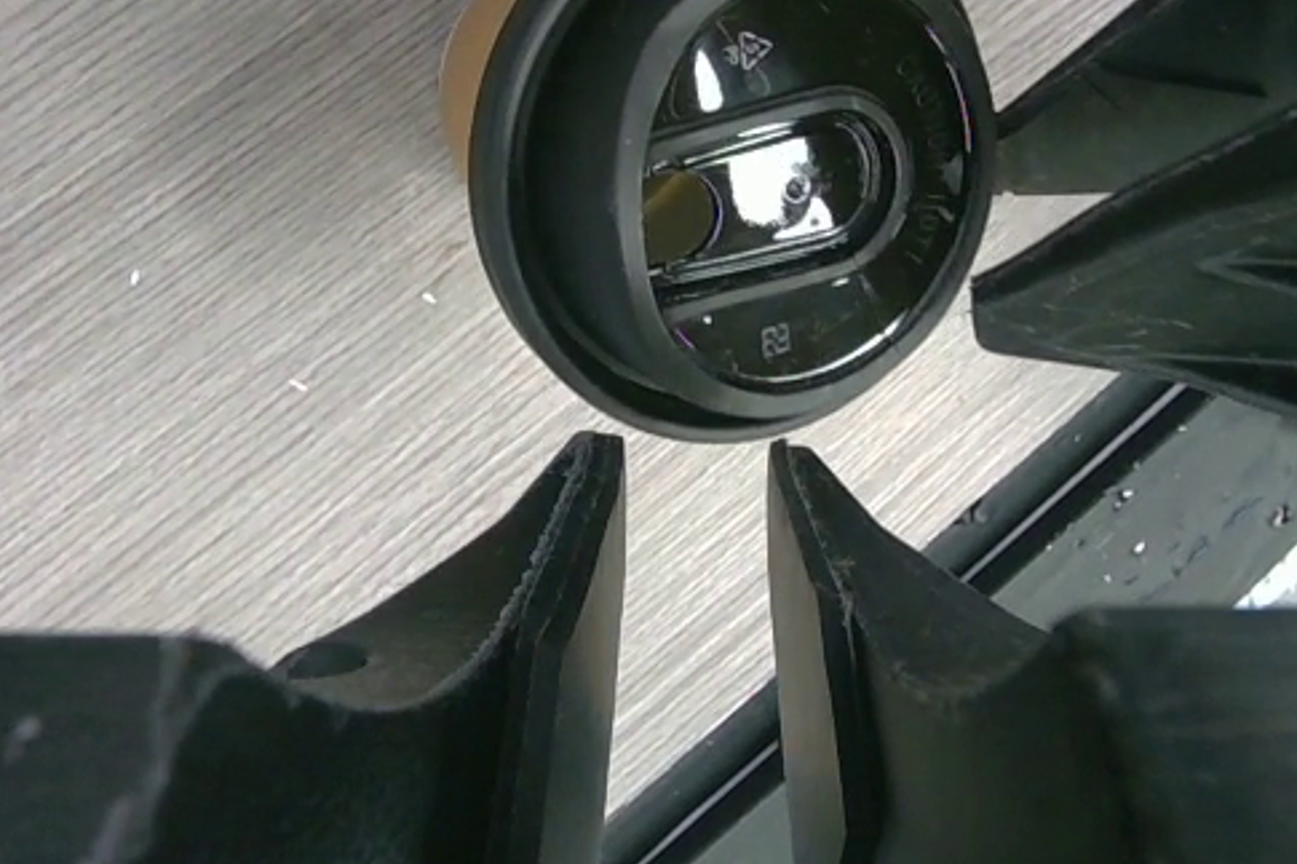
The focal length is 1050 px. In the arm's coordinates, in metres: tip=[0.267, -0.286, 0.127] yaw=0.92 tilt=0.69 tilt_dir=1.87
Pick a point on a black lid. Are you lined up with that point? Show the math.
Black lid: at (734, 140)
Spot straight below the gripper: (660, 430)
Offset right in the picture: about 0.009 m
Offset up in the picture: about 0.043 m
Picture right, in the arm's axes = (cos(yaw), sin(yaw)) = (cos(0.92), sin(0.92)) = (0.606, 0.796)
Picture up, in the arm's axes = (-sin(yaw), cos(yaw)) = (-0.796, 0.606)
Move = offset right * picture right + offset up * picture up = 0.009 * (0.606, 0.796) + 0.043 * (-0.796, 0.606) = (-0.029, 0.033) m
New position = tip + move = (0.267, -0.286) + (-0.029, 0.033) = (0.238, -0.253) m
Length of the move = sqrt((-0.029)^2 + 0.033^2) = 0.044 m
Lined up (within 0.02 m)? 0.044 >= 0.02, so no
